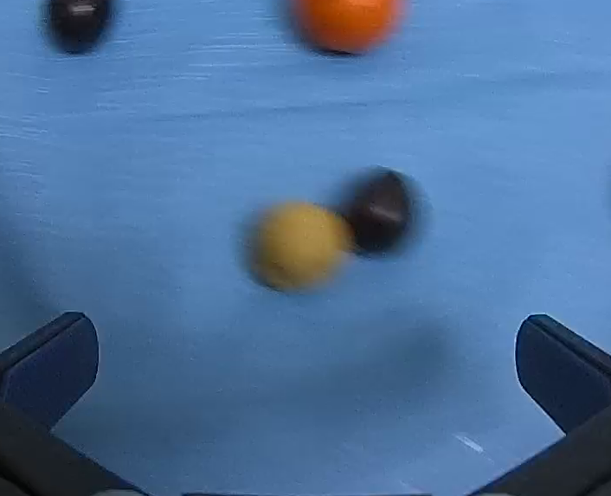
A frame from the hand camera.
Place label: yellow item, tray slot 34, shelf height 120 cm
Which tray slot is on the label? Slot 34
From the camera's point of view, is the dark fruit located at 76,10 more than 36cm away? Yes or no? no
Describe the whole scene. Several rounded objects, including a yellow one, an orange one and dark ones, sit on a blue surface. Two dark gripper fingers reach in from the lower left and right. The image is somewhat blurry.
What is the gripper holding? Nothing, it's empty
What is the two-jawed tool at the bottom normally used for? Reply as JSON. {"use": "grasping and picking up objects"}
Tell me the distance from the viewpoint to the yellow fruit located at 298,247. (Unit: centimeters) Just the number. 18
